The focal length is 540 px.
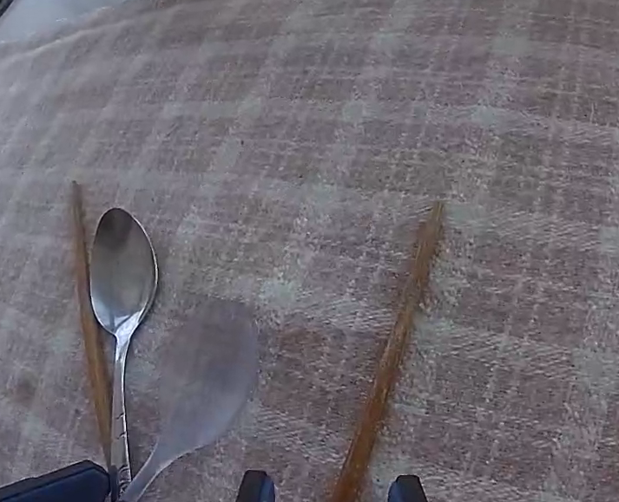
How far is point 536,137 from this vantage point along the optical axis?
0.163 meters

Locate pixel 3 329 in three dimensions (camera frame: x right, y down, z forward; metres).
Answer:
(-0.152, 0.033, 0.232)

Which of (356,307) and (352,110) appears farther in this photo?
(352,110)

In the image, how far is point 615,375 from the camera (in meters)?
0.122

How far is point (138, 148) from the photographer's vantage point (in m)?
0.241

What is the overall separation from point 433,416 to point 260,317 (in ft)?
0.214

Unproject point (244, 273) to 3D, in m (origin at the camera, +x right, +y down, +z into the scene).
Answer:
(-0.022, 0.008, 0.183)

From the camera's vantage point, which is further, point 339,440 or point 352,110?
point 352,110

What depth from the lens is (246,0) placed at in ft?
0.865

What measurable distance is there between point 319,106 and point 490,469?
145 millimetres

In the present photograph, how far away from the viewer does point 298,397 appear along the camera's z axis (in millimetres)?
155

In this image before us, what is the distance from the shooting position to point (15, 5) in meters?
0.488

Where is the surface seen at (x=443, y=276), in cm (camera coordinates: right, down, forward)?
(3.9, 0.7, 15.4)

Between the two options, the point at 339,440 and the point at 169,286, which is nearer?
the point at 339,440

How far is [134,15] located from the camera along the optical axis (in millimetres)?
312

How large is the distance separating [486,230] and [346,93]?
0.082 metres

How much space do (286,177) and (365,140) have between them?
32 mm

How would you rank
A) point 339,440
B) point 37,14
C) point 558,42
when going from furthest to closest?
1. point 37,14
2. point 558,42
3. point 339,440

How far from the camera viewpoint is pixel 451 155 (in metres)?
0.171

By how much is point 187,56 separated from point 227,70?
3.6 cm

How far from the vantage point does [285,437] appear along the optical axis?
0.151 m

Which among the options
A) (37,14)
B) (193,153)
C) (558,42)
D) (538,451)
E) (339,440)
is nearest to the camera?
(538,451)

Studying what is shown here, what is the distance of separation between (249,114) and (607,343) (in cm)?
16.1
